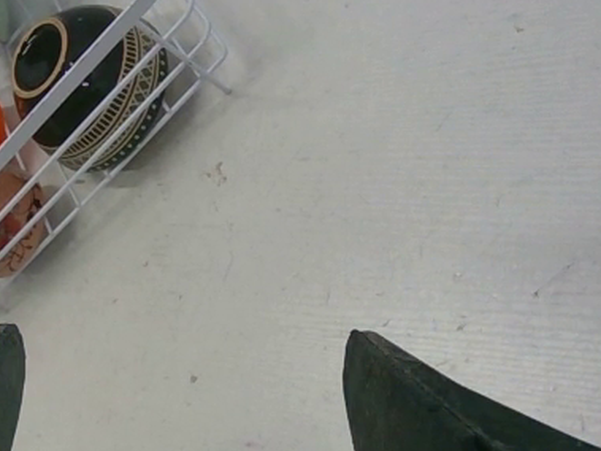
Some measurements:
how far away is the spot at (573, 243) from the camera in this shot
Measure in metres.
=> 0.323 meters
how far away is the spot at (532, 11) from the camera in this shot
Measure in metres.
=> 0.365 meters
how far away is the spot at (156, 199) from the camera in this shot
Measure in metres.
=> 0.448 meters
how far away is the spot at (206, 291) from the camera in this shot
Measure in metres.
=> 0.408 meters
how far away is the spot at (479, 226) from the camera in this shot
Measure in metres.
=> 0.345 meters
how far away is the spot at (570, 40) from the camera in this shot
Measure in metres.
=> 0.351 meters
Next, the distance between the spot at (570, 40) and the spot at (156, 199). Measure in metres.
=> 0.252 meters
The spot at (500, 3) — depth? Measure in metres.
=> 0.374 meters
